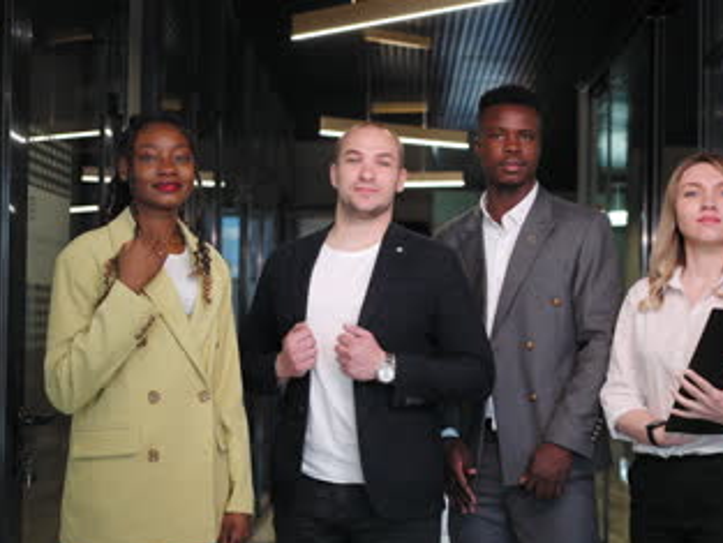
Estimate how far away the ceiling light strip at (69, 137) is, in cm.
292.6
